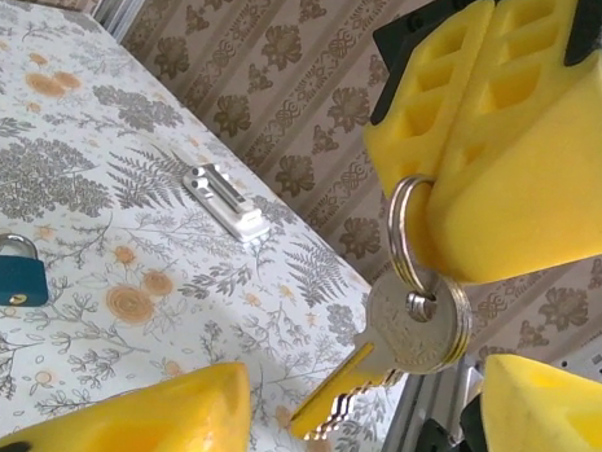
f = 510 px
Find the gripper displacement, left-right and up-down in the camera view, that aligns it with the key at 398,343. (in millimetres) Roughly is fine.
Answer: Correction is 5 millimeters right and 16 millimeters up.
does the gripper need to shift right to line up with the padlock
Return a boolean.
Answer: False
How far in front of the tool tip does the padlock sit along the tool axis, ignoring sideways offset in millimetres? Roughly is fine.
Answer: 219 millimeters ahead.
